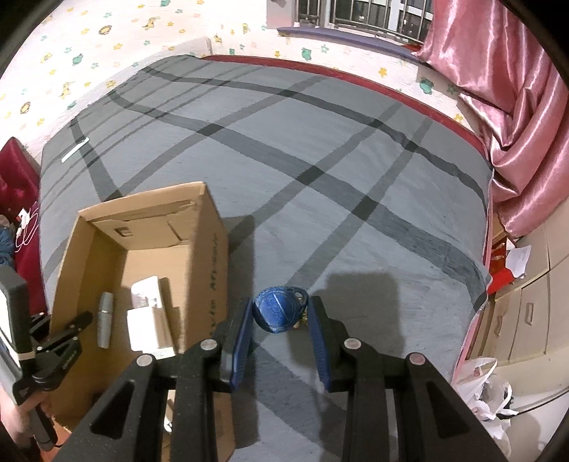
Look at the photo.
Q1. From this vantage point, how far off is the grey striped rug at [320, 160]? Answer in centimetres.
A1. 41.1 cm

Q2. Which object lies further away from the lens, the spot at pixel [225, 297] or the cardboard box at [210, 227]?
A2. The spot at pixel [225, 297]

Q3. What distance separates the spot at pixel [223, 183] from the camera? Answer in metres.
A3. 0.384 m

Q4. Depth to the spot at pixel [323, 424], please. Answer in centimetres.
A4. 18.4 cm

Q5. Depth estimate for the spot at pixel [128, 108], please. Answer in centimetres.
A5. 69.8 cm

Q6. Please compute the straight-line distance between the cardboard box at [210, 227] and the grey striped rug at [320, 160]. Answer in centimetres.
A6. 28.8 cm

